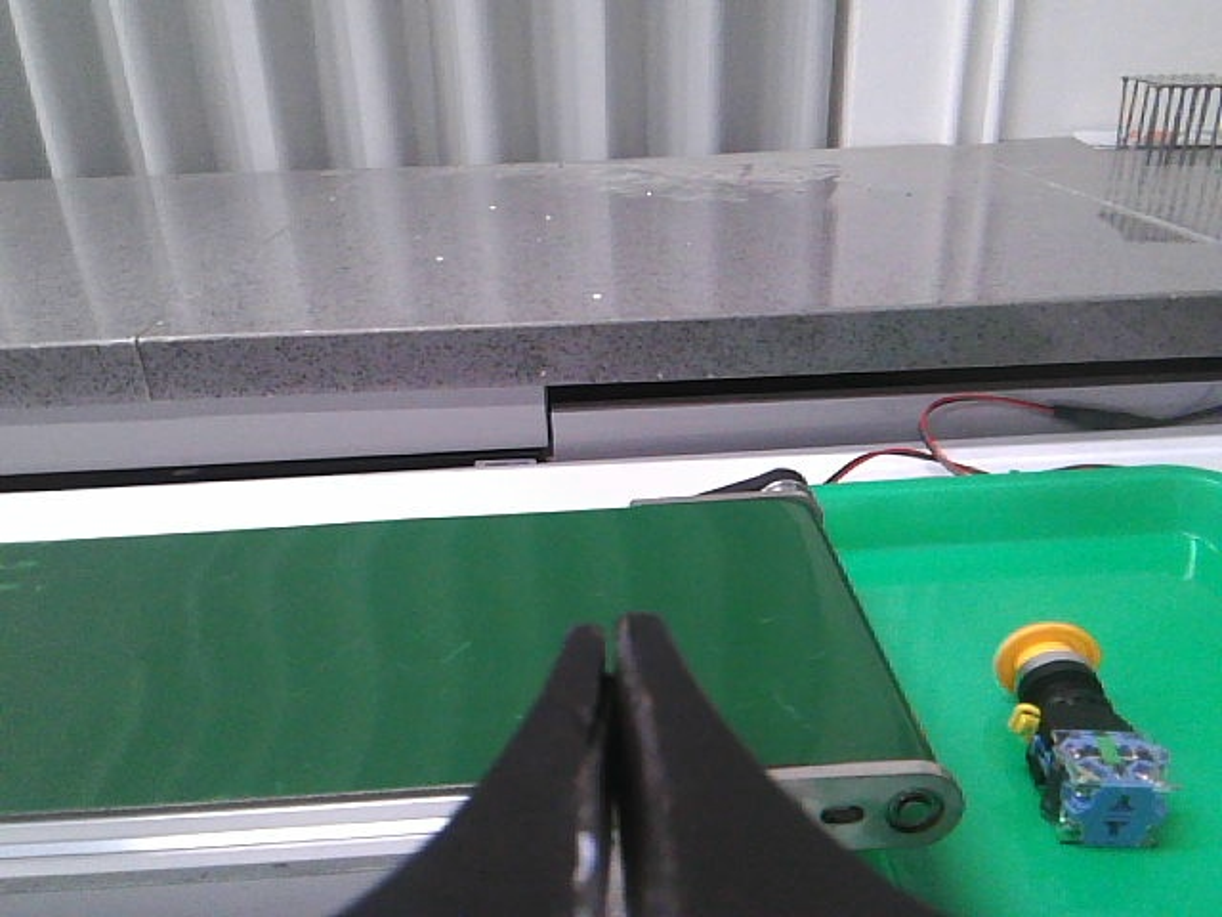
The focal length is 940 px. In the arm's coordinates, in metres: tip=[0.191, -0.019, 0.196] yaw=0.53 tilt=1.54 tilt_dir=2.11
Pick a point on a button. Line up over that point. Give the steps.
Button: at (1074, 734)
Where the gripper would land: below the image
Error right in the image ≈ 0.143 m
Error up in the image ≈ 0.157 m
Image right, in the arm's axes = (cos(yaw), sin(yaw)) = (cos(0.53), sin(0.53)) = (0.863, 0.506)
Image up, in the arm's axes = (-sin(yaw), cos(yaw)) = (-0.506, 0.863)
Move = error right × image right + error up × image up = 0.143 × (0.863, 0.506) + 0.157 × (-0.506, 0.863) = (0.044, 0.208) m
Goal = tip + move = (0.191, -0.019) + (0.044, 0.208) = (0.235, 0.189) m
Length of the move = √(0.044² + 0.208²) = 0.213 m
Lined up already (within 0.02 m)? 0.213 ≥ 0.02, so no
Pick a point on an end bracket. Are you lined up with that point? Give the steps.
End bracket: at (888, 809)
Where the gripper would land: below the image
Error right in the image ≈ 0.066 m
Error up in the image ≈ 0.103 m
Image right, in the arm's axes = (cos(yaw), sin(yaw)) = (cos(0.53), sin(0.53)) = (0.863, 0.506)
Image up, in the arm's axes = (-sin(yaw), cos(yaw)) = (-0.506, 0.863)
Move = error right × image right + error up × image up = 0.066 × (0.863, 0.506) + 0.103 × (-0.506, 0.863) = (0.005, 0.122) m
Goal = tip + move = (0.191, -0.019) + (0.005, 0.122) = (0.196, 0.103) m
Length of the move = √(0.005² + 0.122²) = 0.122 m
Lined up (within 0.02 m)? 0.122 ≥ 0.02, so no
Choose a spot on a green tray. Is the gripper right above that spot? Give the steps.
Green tray: at (1070, 554)
Where the gripper would land: below the image
Error right in the image ≈ 0.213 m
Error up in the image ≈ 0.314 m
Image right, in the arm's axes = (cos(yaw), sin(yaw)) = (cos(0.53), sin(0.53)) = (0.863, 0.506)
Image up, in the arm's axes = (-sin(yaw), cos(yaw)) = (-0.506, 0.863)
Move = error right × image right + error up × image up = 0.213 × (0.863, 0.506) + 0.314 × (-0.506, 0.863) = (0.025, 0.379) m
Goal = tip + move = (0.191, -0.019) + (0.025, 0.379) = (0.216, 0.360) m
Length of the move = √(0.025² + 0.379²) = 0.380 m
Lined up (within 0.02 m)? 0.380 ≥ 0.02, so no
